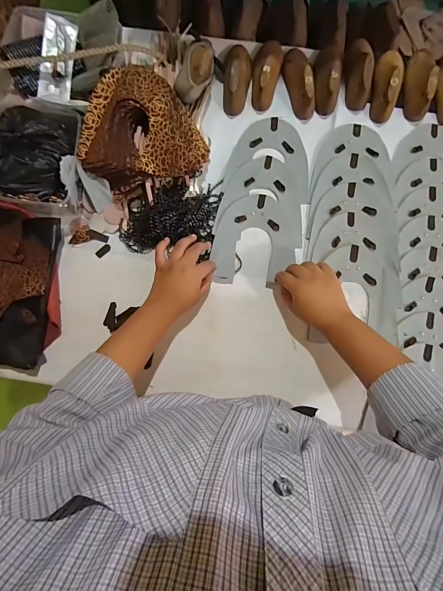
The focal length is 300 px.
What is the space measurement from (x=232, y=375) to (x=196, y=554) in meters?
0.343

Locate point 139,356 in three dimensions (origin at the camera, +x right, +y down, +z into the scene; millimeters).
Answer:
(-110, 81, 402)

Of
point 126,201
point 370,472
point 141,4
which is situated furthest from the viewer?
point 141,4

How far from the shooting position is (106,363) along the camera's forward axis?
0.364 metres

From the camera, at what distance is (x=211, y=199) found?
1.752 feet

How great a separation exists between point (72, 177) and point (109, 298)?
20.4cm

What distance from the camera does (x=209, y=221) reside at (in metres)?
0.525

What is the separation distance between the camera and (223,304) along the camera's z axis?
504 millimetres

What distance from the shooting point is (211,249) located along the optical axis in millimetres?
510

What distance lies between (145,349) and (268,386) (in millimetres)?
205

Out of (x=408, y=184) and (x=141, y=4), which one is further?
(x=141, y=4)

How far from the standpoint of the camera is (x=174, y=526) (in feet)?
0.515

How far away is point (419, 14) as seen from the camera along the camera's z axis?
0.753 metres

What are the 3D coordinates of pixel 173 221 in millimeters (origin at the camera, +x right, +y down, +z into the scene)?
(-80, -122, 500)

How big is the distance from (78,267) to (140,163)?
0.203 meters

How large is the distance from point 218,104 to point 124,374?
20.27 inches

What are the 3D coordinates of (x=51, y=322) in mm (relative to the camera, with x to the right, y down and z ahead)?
(-276, 43, 489)

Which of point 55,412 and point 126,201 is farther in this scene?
point 126,201

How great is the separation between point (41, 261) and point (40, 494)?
1.291 feet

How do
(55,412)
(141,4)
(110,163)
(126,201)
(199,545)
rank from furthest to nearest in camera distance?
(141,4) > (126,201) > (110,163) > (55,412) > (199,545)

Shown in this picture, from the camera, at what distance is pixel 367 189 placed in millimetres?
529

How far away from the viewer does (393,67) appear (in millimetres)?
512

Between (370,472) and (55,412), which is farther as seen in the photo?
(55,412)
